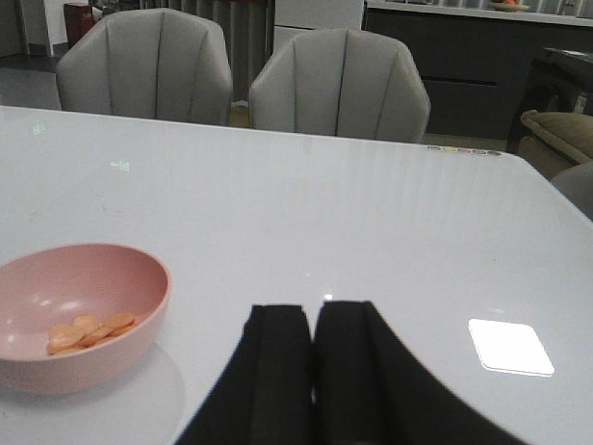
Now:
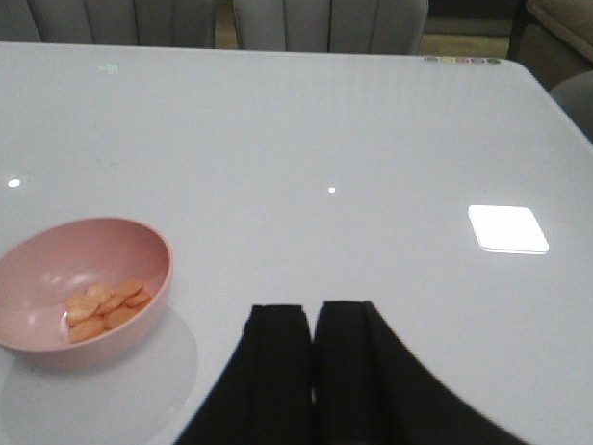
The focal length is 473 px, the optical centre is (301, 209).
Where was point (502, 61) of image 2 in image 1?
[502, 153]
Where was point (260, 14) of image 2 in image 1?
[272, 106]
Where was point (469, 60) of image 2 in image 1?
[470, 151]
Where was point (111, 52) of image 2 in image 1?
[129, 122]
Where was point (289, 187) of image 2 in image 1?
[293, 243]
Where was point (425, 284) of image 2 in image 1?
[434, 342]
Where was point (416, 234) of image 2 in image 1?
[423, 294]
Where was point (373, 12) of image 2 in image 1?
[378, 111]
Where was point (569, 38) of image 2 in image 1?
[563, 148]
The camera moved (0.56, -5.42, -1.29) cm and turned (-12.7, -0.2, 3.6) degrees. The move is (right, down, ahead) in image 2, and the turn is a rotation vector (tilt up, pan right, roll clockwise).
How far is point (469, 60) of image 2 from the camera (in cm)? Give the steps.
Same point in image 1: (470, 151)
Lens distortion: small
With the camera's turn undone = (470, 151) rotated by (12.7, 0.2, -3.6) degrees = (474, 28)
Disparity in y = 28 - 60 = -32 px
Pixels from centre = 28 - 209 = -181 px
Depth = (focal length * move down - pixels from centre * move ahead) / disparity = (473 * (-5.42) - (-181) * (-1.29)) / (-32) = (-2563.66 - 233.49) / (-32) = -2797.15 / (-32) = 87.4 cm
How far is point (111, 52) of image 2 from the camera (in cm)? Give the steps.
Same point in image 1: (129, 122)
Lens distortion: small
With the camera's turn undone = (129, 122) rotated by (12.7, 0.2, -3.6) degrees = (111, 19)
Disparity in y = 19 - 52 = -33 px
Pixels from centre = 19 - 209 = -190 px
Depth = (focal length * move down - pixels from centre * move ahead) / disparity = (473 * (-5.42) - (-190) * (-1.29)) / (-33) = (-2563.66 - 245.1) / (-33) = -2808.76 / (-33) = 85.1 cm
